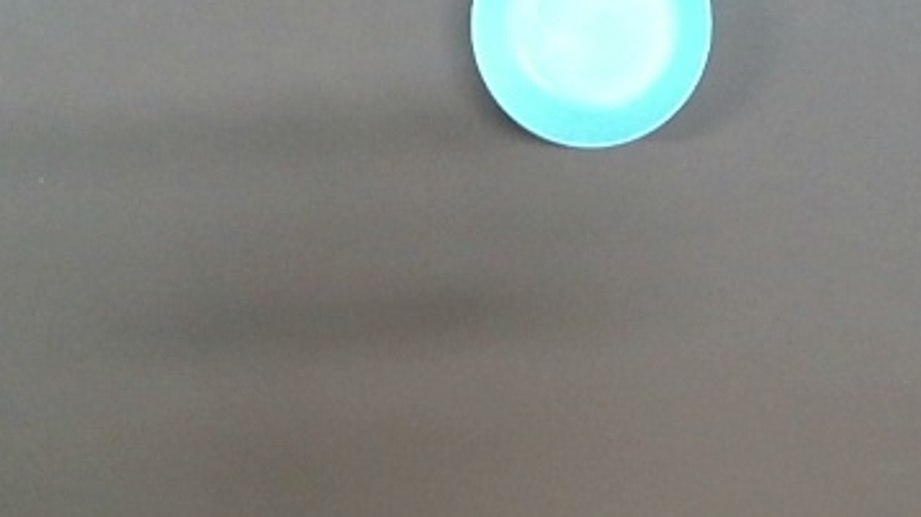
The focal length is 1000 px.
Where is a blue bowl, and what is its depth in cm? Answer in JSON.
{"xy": [590, 3], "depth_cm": 52.0}
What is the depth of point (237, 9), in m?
0.537
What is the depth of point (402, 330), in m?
0.590
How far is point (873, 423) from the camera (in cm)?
59.0
